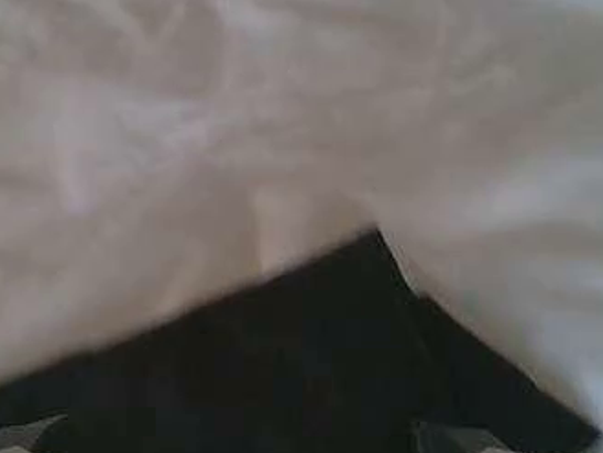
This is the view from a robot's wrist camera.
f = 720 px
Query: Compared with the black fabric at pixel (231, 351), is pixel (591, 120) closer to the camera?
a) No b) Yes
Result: a) No
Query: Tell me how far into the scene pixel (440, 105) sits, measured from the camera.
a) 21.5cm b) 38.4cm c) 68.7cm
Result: b) 38.4cm
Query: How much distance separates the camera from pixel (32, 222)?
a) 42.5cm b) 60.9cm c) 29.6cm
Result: a) 42.5cm
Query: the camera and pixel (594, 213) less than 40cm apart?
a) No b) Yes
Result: b) Yes
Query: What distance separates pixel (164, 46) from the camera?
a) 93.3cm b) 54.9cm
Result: b) 54.9cm
